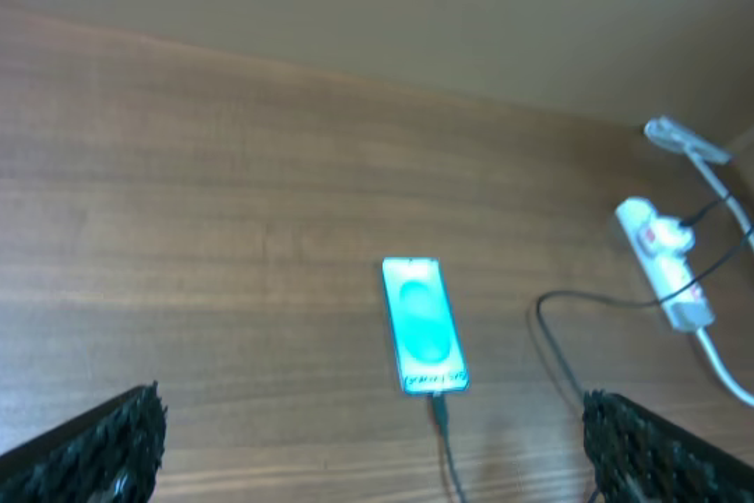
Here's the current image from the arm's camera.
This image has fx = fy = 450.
Left or right of the gripper: the rectangular phone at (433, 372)?
right
tcp to the rectangular phone along the approach axis, how far
Answer in centimeters. No need to be exact. Number only.
27
